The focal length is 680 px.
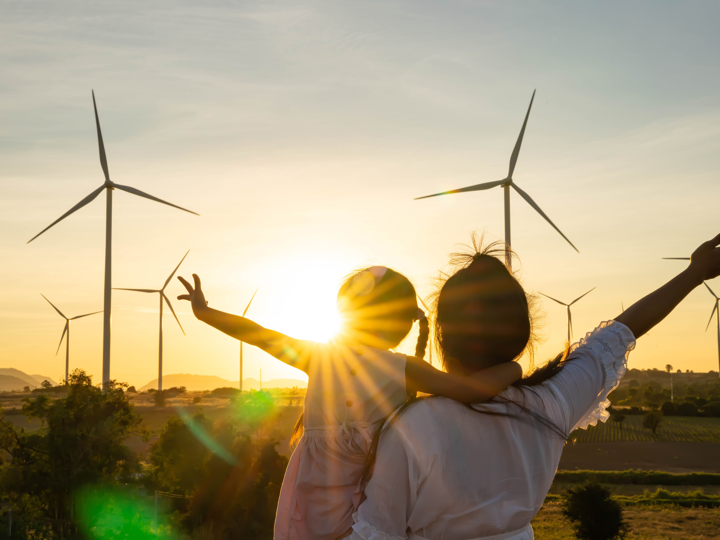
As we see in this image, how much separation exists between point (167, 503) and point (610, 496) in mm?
42605

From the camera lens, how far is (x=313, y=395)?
350 cm

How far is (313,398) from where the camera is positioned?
350cm

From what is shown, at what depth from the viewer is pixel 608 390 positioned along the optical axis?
3931 mm

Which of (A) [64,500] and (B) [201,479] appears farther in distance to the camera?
(B) [201,479]

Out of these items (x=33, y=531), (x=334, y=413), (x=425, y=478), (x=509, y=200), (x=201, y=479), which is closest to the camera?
(x=425, y=478)

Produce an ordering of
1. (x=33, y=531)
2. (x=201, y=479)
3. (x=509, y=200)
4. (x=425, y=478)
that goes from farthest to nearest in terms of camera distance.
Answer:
(x=201, y=479)
(x=33, y=531)
(x=509, y=200)
(x=425, y=478)

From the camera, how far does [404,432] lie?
284cm

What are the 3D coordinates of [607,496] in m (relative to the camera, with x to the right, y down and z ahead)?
(21.54, 19.67, 58.97)

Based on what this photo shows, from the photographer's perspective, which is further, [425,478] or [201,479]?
[201,479]

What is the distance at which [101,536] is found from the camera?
3964 cm

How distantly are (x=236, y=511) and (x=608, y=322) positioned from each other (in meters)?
52.6

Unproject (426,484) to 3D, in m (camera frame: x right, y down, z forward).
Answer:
(0.28, 0.90, 2.86)

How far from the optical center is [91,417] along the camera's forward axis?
42673mm

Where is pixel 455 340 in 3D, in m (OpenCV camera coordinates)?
(0.48, 0.35, 3.43)

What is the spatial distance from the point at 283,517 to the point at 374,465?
91 cm

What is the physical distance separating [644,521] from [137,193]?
52359mm

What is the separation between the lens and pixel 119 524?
1574 inches

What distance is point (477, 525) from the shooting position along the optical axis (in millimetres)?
2976

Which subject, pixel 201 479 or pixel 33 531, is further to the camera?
pixel 201 479

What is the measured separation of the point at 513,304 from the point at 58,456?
141ft

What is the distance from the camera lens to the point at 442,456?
2.85 m

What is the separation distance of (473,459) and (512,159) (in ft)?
132
